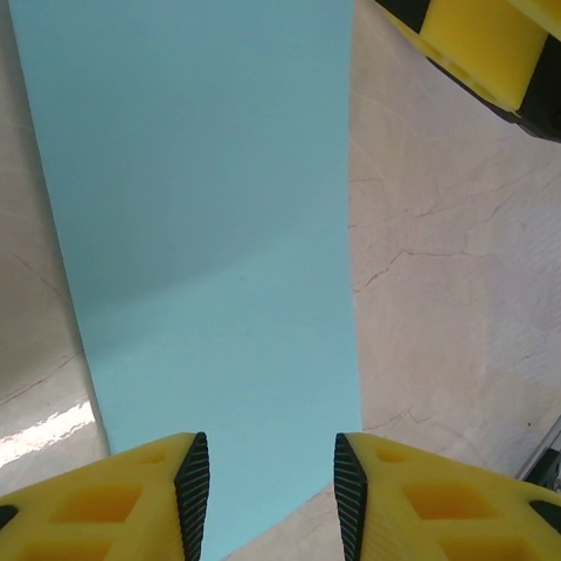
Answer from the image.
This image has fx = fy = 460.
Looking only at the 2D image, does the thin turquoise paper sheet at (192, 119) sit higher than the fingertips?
yes

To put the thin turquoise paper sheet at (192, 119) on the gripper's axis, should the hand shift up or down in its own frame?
up

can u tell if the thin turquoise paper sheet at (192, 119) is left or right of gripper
left

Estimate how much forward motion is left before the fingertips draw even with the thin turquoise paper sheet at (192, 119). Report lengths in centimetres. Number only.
6.0

